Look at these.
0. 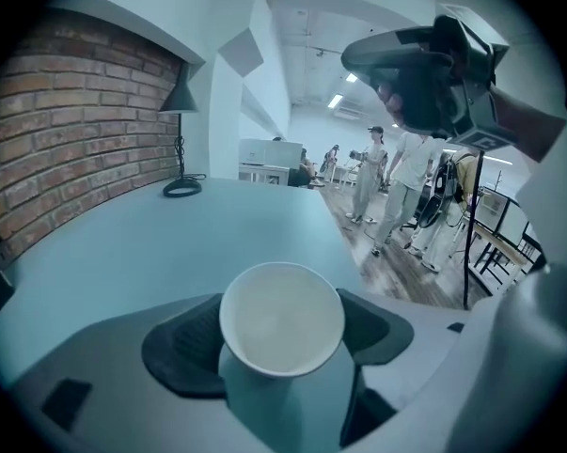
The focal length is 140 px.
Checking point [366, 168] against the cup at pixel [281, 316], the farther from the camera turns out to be point [366, 168].
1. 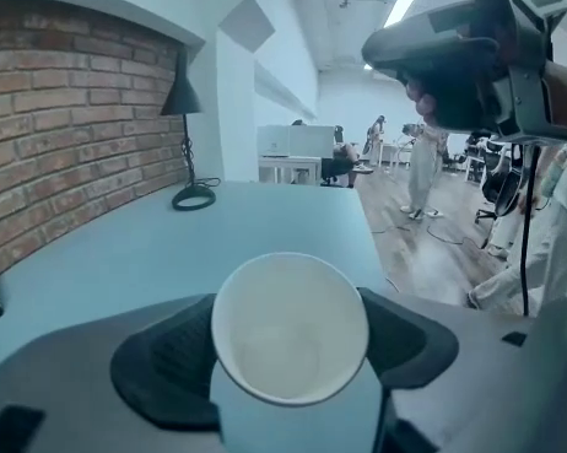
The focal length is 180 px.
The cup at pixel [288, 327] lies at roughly 0.3 ft from the camera.
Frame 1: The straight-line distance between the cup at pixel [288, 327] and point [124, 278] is 1.1 ft.
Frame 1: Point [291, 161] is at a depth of 4.6 ft.
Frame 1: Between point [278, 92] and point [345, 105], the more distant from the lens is point [345, 105].
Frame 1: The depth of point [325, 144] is 4.3 ft.
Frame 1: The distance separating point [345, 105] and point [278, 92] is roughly 11.3 ft.
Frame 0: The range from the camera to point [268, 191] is 1.9 ft.
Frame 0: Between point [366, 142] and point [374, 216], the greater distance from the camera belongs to point [366, 142].
